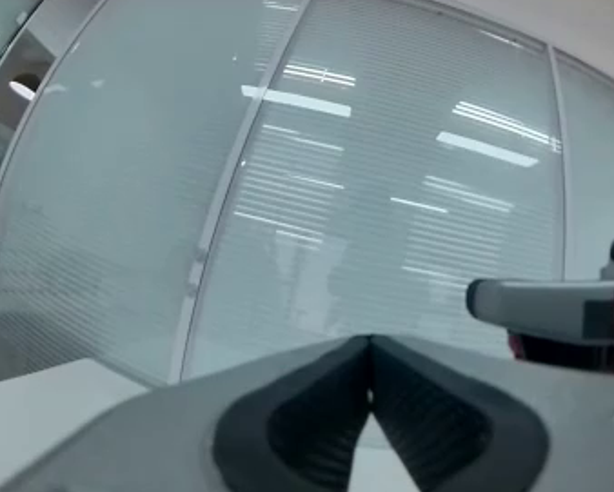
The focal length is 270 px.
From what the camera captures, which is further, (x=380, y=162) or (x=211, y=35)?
(x=211, y=35)

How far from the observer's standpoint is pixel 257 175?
2.589 feet

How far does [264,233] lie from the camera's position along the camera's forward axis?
772mm

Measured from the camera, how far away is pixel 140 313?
769 mm

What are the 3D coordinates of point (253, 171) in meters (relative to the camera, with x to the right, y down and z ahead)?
(-0.162, -0.216, 0.791)

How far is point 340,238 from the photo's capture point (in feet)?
2.477

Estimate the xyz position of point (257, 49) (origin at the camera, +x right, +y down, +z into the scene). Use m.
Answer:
(-0.202, -0.688, 0.834)

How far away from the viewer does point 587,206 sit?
0.683 metres

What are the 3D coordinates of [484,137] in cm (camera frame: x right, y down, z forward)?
(58.8, -35.7, 74.6)

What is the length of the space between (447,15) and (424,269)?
1076 mm

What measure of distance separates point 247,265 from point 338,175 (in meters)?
0.364

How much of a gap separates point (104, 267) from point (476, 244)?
1.138m

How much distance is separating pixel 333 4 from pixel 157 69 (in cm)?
73.8

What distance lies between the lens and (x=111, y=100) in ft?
2.820

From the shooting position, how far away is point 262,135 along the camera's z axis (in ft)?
2.628

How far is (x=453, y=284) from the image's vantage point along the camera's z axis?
0.715 metres

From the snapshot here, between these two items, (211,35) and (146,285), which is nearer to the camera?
(146,285)

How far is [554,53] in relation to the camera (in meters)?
0.739

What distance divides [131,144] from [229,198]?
1.386 feet

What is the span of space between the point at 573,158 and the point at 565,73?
0.468 metres
